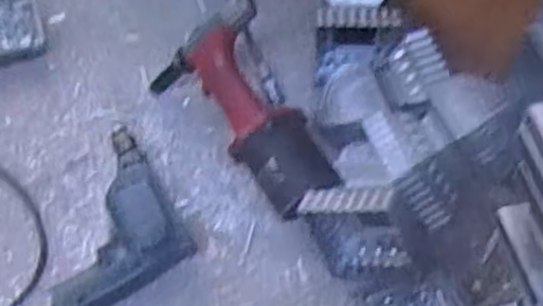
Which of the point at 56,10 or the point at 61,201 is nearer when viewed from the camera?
the point at 61,201

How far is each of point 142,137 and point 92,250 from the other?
156 millimetres

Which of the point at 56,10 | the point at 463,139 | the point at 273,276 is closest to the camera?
the point at 463,139

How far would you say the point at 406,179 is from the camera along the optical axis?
0.736m

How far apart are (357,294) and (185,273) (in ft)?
0.606

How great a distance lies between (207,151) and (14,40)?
0.997 feet

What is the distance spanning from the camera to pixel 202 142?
2.968 feet

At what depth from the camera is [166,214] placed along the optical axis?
80.7 cm

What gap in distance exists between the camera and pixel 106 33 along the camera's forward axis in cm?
99.5

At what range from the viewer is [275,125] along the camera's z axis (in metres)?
0.803

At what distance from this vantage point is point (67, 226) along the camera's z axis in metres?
0.835

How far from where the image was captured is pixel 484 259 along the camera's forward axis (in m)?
0.778

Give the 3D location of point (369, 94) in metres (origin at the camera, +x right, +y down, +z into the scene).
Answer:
(0.112, -0.066, 0.838)

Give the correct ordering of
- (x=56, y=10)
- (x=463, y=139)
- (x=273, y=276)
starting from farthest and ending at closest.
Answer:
(x=56, y=10)
(x=273, y=276)
(x=463, y=139)

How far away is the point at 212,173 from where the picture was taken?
87.4 centimetres

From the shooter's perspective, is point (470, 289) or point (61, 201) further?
point (61, 201)

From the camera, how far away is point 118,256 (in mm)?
777

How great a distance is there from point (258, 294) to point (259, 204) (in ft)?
0.353

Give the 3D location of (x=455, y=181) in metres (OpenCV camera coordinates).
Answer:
(0.192, 0.030, 0.762)

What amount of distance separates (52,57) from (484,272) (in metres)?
0.603

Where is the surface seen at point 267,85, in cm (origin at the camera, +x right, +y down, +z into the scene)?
(-0.5, -8.2, 90.1)

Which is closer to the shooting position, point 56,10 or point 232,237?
point 232,237

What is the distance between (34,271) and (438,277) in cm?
43.5
